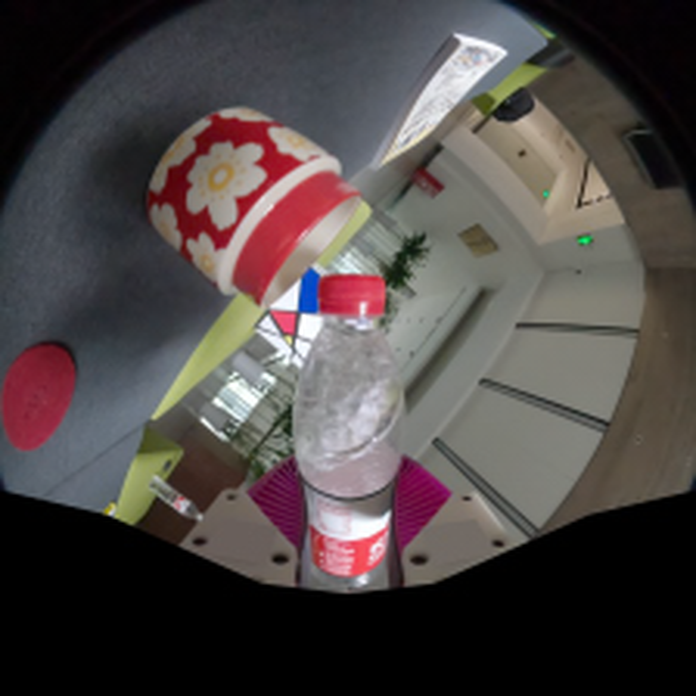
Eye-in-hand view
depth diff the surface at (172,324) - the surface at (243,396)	-464 cm.
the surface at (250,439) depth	423 cm.
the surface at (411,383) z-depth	584 cm.
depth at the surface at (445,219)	493 cm.
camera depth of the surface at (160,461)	65 cm.
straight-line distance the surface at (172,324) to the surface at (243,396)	507 cm.
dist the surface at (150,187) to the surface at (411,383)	601 cm.
